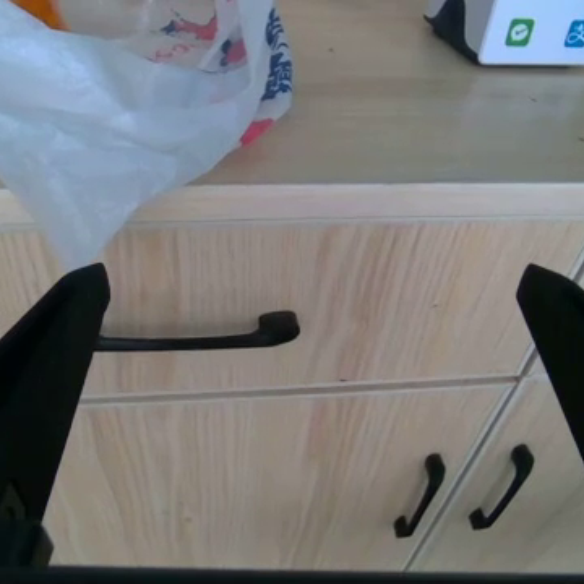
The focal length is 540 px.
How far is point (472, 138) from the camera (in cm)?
27.6
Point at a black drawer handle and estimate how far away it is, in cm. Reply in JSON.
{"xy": [193, 338], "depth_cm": 26.3}
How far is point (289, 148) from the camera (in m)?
0.251
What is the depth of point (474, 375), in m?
0.331
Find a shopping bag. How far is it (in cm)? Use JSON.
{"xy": [38, 98], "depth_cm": 16.4}
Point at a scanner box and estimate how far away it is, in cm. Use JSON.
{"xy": [523, 30], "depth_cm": 34.8}
